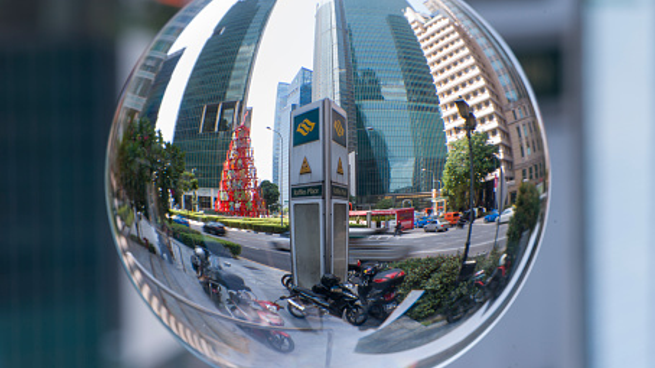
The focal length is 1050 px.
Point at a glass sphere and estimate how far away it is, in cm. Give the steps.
Location: (384, 198)
Opposite edges: (137, 64), (518, 289)
Span in the image = sqrt((518 - 137)^2 + (289 - 64)^2) = 442 px
True span ≈ 8.0 cm
Distance from the camera = focal length * true span / span in the image = 1050 * 8.0 / 442 = 19.0 cm
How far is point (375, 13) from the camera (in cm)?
19.4
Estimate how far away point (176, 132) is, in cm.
19.1
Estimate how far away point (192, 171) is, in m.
0.187
